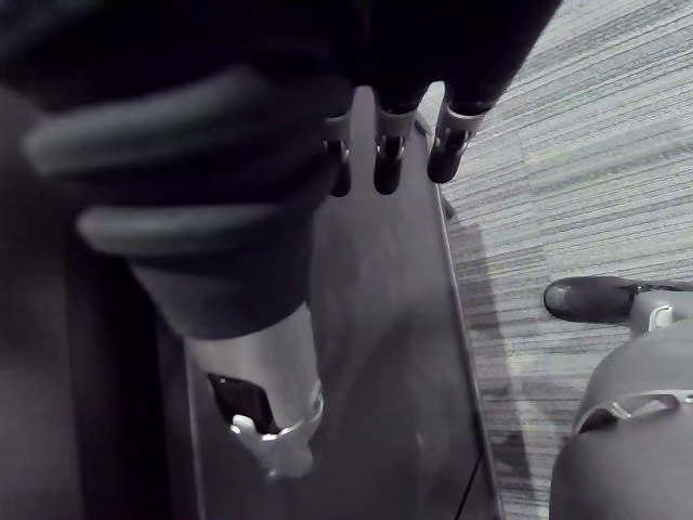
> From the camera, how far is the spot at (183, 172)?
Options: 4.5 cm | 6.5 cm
4.5 cm
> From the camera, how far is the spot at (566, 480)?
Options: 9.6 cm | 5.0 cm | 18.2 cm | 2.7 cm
18.2 cm
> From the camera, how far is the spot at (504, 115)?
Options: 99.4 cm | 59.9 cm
59.9 cm
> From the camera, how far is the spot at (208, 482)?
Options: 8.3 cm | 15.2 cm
8.3 cm
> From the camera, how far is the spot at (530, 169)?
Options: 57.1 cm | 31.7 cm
57.1 cm
